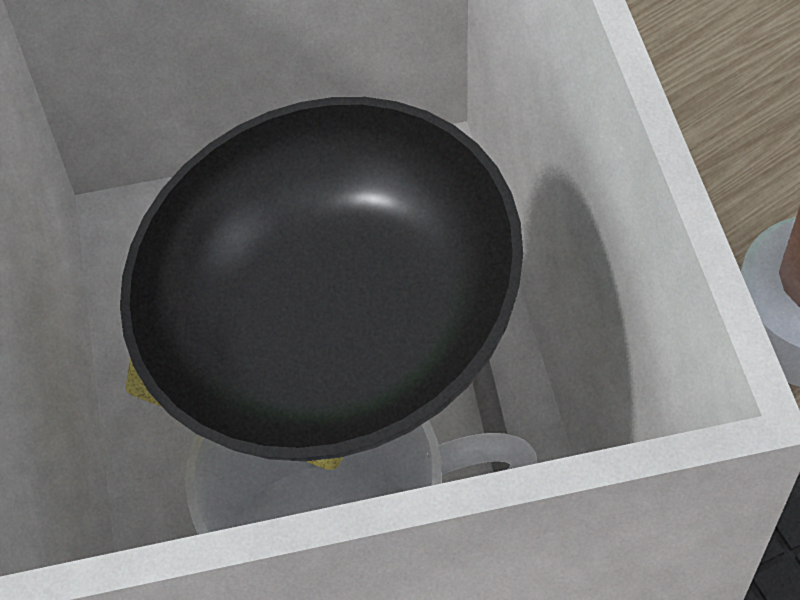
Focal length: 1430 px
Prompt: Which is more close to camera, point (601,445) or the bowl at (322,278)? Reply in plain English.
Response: The bowl at (322,278) is in front.

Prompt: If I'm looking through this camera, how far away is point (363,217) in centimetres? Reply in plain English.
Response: Looks like 44.8 cm.

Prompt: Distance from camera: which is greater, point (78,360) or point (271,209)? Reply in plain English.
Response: Point (78,360), I'd say.

